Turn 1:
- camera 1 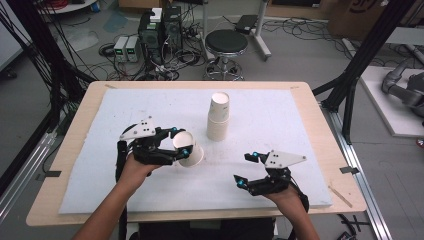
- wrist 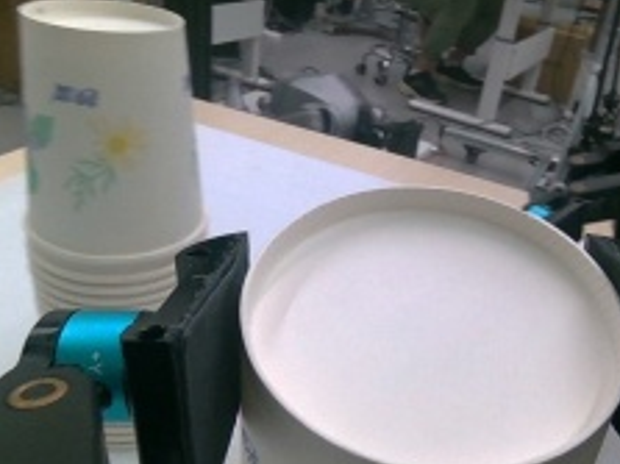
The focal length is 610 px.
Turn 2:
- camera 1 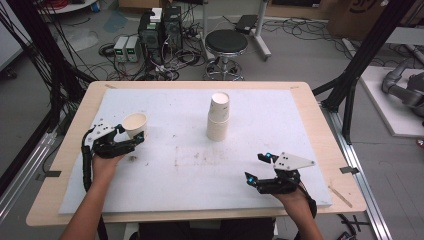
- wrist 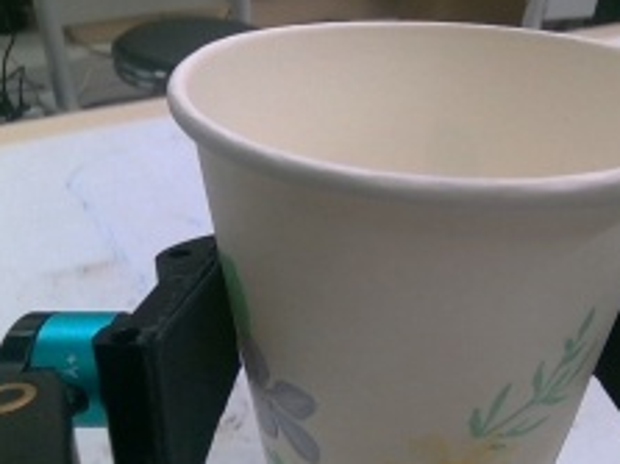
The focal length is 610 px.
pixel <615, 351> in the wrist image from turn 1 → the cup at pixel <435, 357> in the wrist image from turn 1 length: 2.7 cm
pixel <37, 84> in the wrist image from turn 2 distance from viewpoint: 184.9 cm
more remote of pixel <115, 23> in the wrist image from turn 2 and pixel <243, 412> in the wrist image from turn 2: pixel <115, 23> in the wrist image from turn 2
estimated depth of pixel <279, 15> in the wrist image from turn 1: 408.2 cm
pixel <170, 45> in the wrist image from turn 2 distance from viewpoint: 113.3 cm
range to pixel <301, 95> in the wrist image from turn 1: 207.2 cm
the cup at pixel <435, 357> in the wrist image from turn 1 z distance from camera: 8.8 cm
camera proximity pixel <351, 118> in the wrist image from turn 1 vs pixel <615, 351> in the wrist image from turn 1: pixel <615, 351> in the wrist image from turn 1
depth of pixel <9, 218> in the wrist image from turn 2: 27.7 cm
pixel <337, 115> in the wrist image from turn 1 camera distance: 203.0 cm
